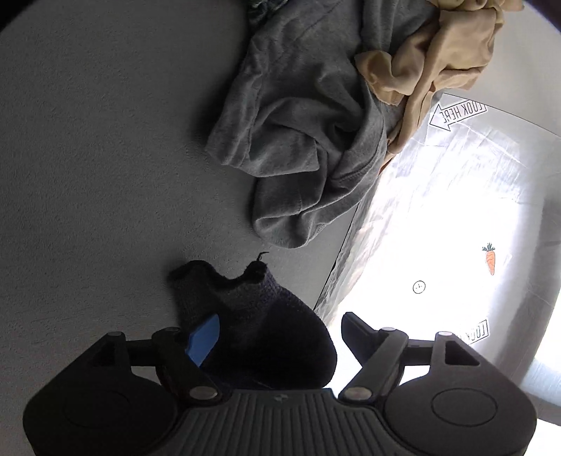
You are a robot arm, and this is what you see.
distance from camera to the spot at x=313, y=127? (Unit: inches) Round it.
6

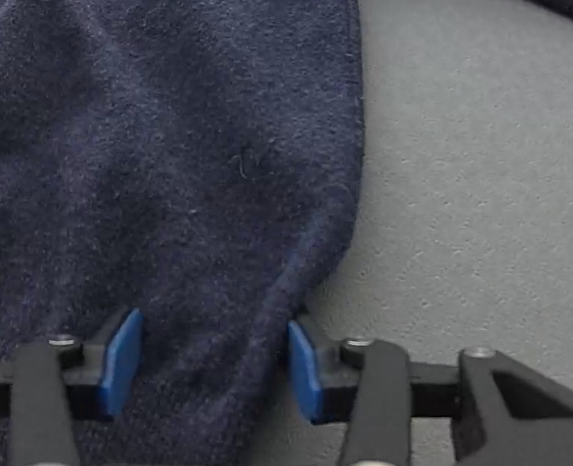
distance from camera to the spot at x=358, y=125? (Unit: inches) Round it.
8

